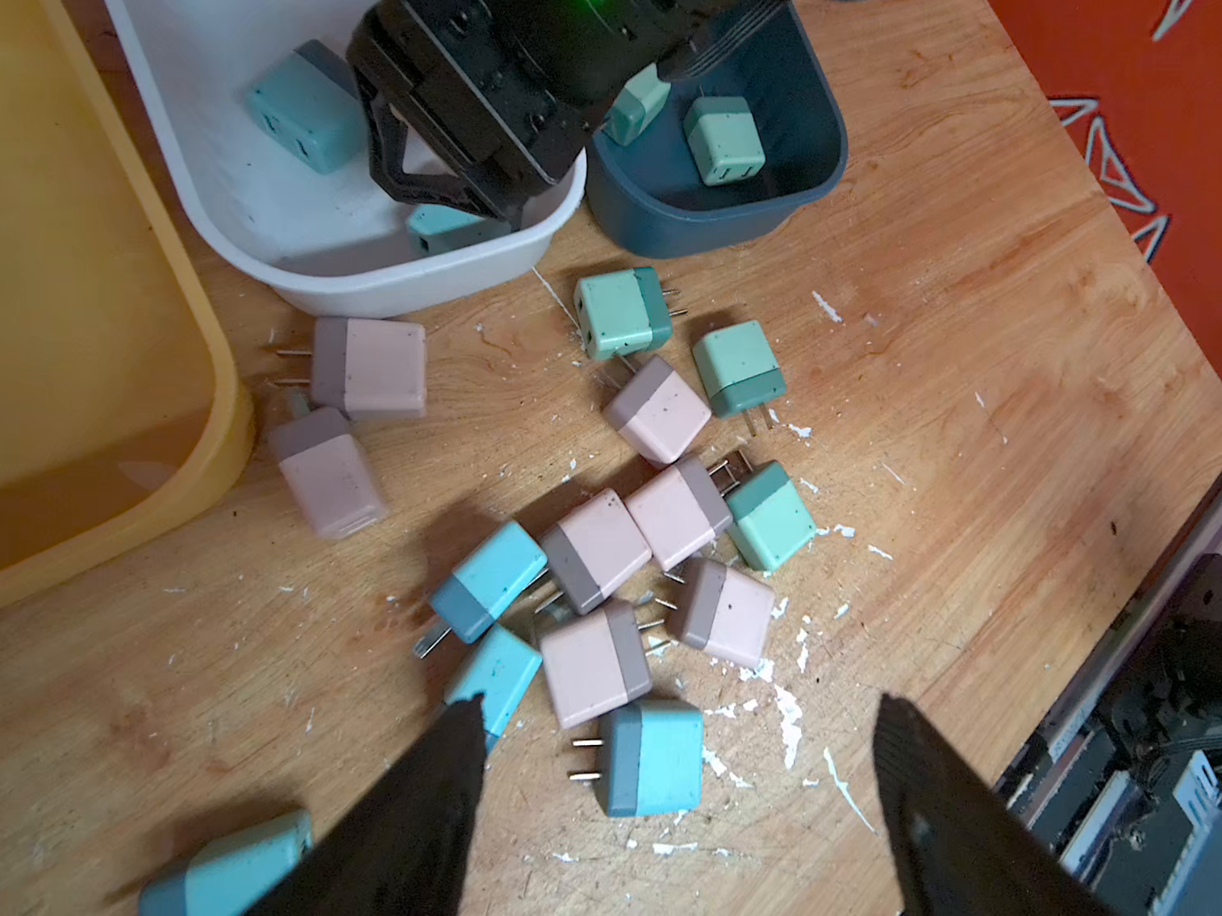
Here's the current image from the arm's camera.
> Estimate the distance between the camera and the light blue plug near (651, 756). Round it.
About 25 centimetres.
> Jaw opening for the light blue plug near (651, 756)? Round it.
About 5 centimetres.
